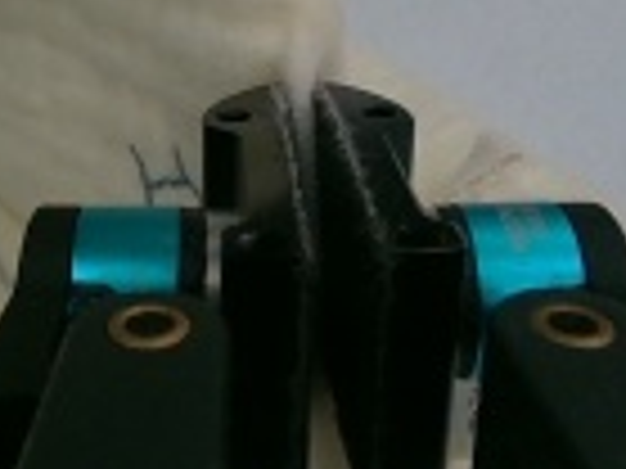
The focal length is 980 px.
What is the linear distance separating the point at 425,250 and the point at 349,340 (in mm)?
12

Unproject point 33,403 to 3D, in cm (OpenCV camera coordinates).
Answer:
(-2.1, 1.2, 7.2)

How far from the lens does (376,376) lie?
0.083m

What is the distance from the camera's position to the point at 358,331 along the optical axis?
0.285ft

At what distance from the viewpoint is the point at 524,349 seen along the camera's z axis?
7.1 centimetres

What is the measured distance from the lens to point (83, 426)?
0.199 ft

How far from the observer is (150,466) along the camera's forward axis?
58mm

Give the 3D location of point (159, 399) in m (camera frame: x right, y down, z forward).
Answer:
(-0.010, 0.010, 0.063)

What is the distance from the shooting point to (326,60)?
133mm

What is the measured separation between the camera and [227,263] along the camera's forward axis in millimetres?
82

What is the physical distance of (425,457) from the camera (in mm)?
85

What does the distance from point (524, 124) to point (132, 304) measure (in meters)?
0.141

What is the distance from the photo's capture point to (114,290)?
83 millimetres

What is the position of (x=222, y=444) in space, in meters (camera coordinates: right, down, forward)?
(-0.006, 0.012, 0.060)
